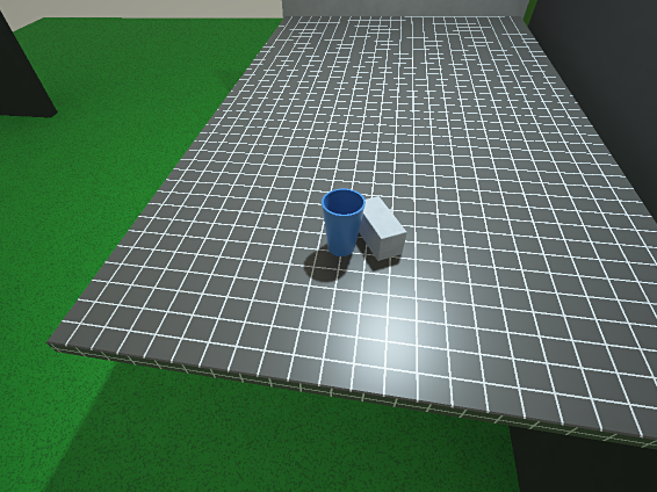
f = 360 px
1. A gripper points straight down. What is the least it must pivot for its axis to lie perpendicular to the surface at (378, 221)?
1 deg
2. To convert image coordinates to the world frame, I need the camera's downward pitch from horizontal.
44 deg
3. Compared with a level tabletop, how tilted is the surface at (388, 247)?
90 deg
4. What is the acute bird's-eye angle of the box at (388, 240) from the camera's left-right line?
69 deg
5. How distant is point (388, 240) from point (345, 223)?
0.08 metres
